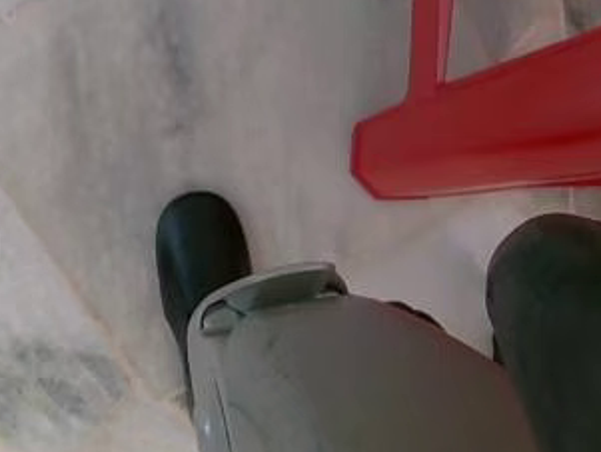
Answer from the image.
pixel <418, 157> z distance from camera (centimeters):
54
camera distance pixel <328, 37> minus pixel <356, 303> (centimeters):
32
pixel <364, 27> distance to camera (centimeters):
64
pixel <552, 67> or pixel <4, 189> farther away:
pixel <4, 189>
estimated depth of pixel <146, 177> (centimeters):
61
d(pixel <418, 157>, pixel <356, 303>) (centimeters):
25
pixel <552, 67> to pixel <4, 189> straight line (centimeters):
39
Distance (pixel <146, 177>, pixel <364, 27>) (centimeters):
20
